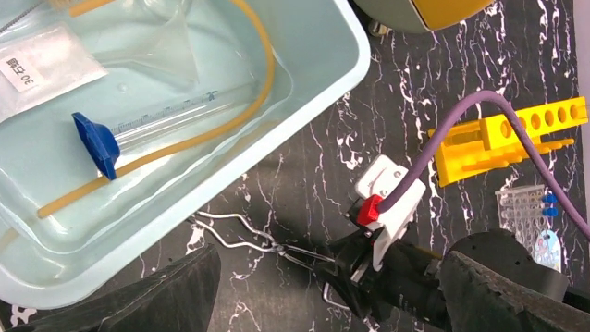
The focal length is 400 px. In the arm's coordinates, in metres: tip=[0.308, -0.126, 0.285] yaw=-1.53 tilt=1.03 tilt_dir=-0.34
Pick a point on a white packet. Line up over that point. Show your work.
White packet: at (23, 70)
Where the gripper would land: (179, 232)
Error right in the picture ~ -0.121 m
Error up in the picture ~ 0.126 m
Picture right, in the arm's axes = (cos(yaw), sin(yaw)) = (cos(-1.53), sin(-1.53)) = (0.041, -0.999)
Picture up, in the arm's axes = (-sin(yaw), cos(yaw)) = (0.999, 0.041)
Move = error right * picture right + error up * picture up = -0.121 * (0.041, -0.999) + 0.126 * (0.999, 0.041) = (0.121, 0.126) m
Goal = tip + move = (0.308, -0.126) + (0.121, 0.126) = (0.429, 0.000) m
Distance to move = sqrt(0.121**2 + 0.126**2) = 0.175 m
Lined up before the move (within 0.02 m)? 0.175 >= 0.02, so no
